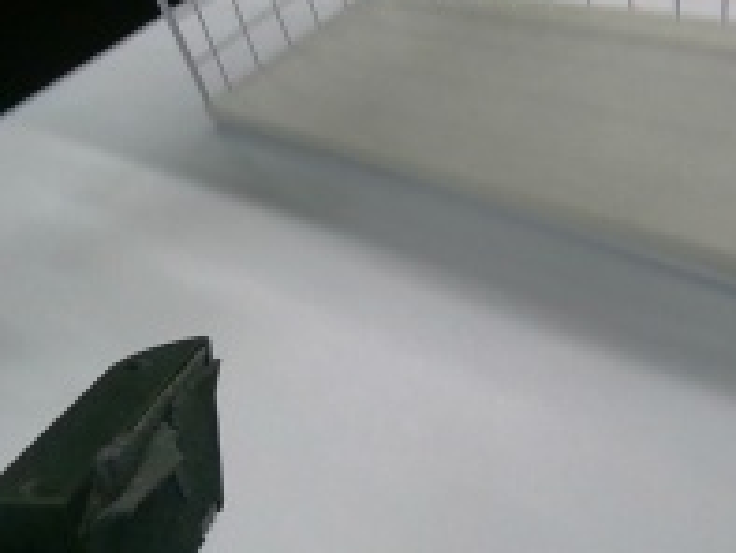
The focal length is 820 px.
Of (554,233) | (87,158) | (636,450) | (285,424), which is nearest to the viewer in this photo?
(636,450)

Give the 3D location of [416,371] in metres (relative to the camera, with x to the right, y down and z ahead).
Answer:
(0.018, 0.035, 0.293)

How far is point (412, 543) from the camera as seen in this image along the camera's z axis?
24.2 cm

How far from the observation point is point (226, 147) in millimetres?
452

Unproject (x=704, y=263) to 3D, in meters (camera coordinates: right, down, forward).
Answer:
(0.121, -0.005, 0.283)

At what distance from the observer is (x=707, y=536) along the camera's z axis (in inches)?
8.54

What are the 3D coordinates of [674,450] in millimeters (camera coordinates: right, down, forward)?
(95, 53, 240)

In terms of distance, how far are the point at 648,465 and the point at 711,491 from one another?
0.066ft

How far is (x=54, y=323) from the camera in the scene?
1.231 feet

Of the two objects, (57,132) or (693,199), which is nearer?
(693,199)

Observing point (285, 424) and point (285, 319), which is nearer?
point (285, 424)

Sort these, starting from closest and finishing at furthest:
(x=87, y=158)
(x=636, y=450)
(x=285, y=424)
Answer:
(x=636, y=450)
(x=285, y=424)
(x=87, y=158)

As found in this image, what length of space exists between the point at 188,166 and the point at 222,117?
0.036 meters

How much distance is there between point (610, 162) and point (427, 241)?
0.082m

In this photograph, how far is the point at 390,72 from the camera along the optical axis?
0.440m

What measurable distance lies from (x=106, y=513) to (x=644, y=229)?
261 millimetres

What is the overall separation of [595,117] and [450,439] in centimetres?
17.0

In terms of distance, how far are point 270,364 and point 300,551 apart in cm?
8.5

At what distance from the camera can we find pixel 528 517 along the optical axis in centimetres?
23.8

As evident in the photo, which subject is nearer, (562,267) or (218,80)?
(562,267)

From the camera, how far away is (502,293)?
312mm

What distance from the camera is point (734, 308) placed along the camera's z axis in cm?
27.4

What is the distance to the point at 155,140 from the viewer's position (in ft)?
1.577
